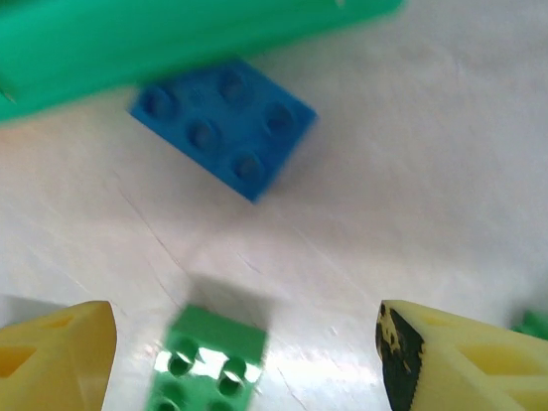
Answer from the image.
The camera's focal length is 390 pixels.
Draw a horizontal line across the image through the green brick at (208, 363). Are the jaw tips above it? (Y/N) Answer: Y.
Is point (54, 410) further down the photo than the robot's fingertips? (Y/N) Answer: Y.
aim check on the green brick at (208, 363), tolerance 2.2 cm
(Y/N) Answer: N
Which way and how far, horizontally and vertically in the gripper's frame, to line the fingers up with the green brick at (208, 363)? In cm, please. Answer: Move the gripper 1.1 cm left and 3.3 cm down.
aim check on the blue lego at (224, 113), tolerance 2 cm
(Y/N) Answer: N
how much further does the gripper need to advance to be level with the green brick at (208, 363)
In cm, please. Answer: Close to 1.4 cm.
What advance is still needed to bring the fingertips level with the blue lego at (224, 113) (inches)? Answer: Around 1.6 in forward.
